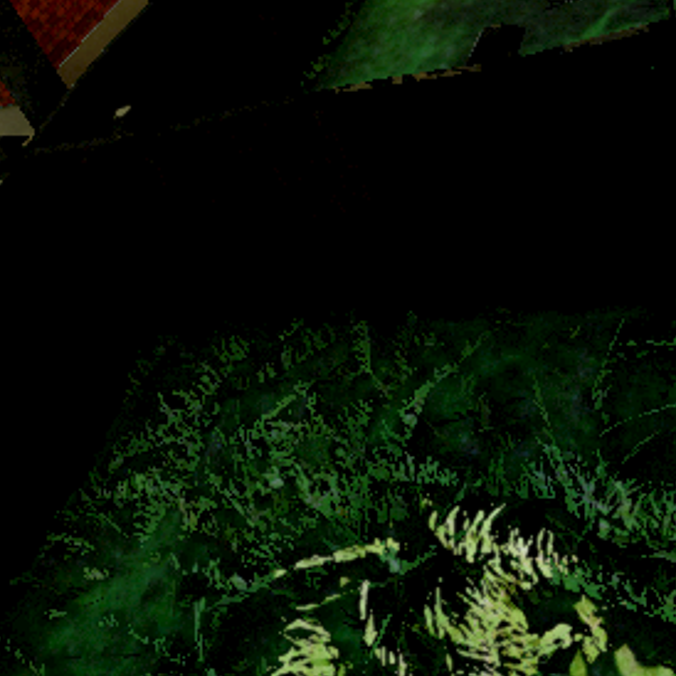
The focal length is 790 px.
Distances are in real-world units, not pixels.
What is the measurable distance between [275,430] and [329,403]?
0.66 m

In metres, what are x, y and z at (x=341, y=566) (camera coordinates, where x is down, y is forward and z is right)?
(1.76, 5.97, 0.06)

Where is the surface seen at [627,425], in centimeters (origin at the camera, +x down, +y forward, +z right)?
(67, 571, 220)

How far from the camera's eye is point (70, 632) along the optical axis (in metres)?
6.72

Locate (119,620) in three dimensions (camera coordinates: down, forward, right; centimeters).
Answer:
(234, 658, -175)

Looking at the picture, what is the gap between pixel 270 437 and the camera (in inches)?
277

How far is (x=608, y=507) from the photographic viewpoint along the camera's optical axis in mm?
5375

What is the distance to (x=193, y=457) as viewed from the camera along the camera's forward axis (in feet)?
24.6

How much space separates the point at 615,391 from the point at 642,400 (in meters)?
0.23

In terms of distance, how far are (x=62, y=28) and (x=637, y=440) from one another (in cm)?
1295

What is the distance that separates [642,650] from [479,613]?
106cm

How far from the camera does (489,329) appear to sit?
697 cm

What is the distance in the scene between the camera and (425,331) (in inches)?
287

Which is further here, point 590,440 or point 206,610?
point 206,610

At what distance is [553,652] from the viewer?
15.9 feet

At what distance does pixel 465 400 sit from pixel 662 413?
1.62 meters

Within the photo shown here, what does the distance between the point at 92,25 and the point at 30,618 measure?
11650mm

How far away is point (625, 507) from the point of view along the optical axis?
5086mm

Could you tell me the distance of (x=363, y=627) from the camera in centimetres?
543
